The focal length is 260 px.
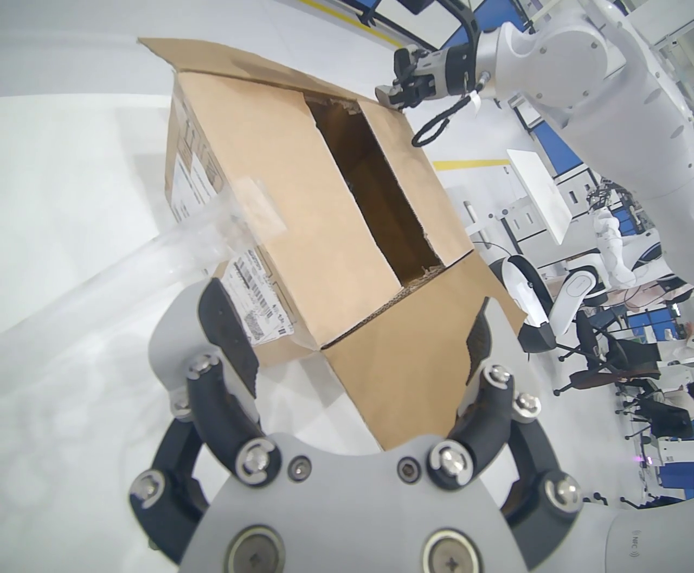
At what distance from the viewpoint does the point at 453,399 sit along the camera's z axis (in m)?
0.226

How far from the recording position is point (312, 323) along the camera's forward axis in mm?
185

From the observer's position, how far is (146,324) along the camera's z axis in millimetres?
255

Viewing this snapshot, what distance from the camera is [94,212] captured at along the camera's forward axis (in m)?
0.255

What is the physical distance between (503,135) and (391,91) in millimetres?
5190

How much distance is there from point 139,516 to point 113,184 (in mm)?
347

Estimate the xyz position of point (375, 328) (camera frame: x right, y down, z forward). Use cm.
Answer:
(1.8, 3.5, 21.9)

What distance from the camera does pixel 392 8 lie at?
240.2cm

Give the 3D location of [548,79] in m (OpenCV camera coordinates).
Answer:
(0.202, -0.216, 0.249)

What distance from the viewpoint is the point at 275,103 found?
229 millimetres

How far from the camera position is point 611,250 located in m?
1.304

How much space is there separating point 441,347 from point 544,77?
0.982 ft

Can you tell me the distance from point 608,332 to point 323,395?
3.105 meters

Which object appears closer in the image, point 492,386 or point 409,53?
point 492,386

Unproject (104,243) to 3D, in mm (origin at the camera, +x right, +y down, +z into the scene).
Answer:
(-257, -44, 253)

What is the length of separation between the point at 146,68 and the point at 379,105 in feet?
4.078

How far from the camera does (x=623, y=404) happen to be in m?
3.398

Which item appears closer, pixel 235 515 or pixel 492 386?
pixel 235 515

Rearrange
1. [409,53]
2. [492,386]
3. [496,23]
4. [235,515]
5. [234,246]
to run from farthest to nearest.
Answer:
[496,23], [409,53], [234,246], [492,386], [235,515]

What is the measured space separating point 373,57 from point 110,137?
2809 mm

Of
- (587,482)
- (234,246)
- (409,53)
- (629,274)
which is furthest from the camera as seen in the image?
(587,482)

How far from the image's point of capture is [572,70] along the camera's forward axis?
23.1cm

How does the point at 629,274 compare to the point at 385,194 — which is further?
the point at 629,274
